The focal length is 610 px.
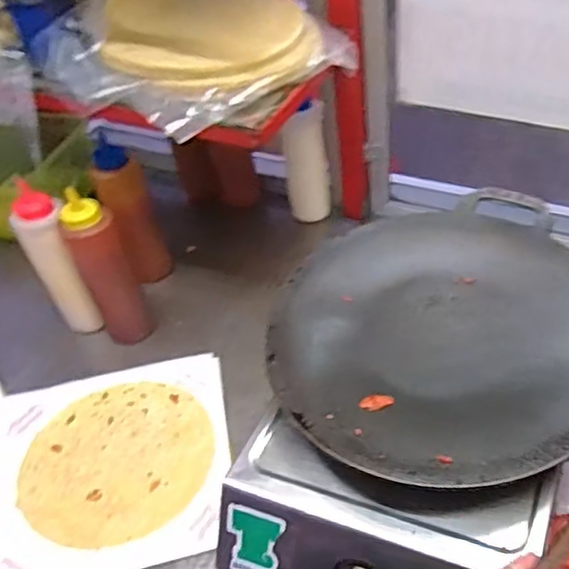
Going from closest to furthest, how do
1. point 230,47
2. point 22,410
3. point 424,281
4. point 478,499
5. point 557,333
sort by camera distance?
point 478,499, point 557,333, point 424,281, point 230,47, point 22,410

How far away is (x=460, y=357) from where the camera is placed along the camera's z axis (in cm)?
54.3

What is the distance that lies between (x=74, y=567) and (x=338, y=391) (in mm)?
319

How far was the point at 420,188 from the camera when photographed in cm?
94.3

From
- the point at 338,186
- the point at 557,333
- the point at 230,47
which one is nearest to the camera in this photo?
the point at 557,333

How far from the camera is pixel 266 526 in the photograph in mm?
517

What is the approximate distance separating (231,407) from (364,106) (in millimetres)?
452

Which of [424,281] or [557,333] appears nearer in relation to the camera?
[557,333]

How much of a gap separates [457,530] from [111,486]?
0.39 m

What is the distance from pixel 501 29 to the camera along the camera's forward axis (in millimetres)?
720

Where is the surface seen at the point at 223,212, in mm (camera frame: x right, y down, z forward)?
(-94, -114, 1073)

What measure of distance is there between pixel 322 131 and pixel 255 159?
0.15m

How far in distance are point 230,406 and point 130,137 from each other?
2.058ft

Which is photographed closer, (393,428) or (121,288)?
(393,428)

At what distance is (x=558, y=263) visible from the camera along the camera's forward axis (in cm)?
58.7

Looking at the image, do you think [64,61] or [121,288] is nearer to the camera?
[64,61]

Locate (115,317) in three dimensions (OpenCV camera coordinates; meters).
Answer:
(-0.203, 0.046, 0.803)

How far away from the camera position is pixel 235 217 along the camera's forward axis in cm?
106.1

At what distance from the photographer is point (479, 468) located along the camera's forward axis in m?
0.44

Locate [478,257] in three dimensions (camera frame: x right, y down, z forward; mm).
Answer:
(209, -28, 633)

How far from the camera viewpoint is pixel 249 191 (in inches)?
42.04

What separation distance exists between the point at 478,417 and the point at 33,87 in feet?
1.94

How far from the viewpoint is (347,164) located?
0.94 m
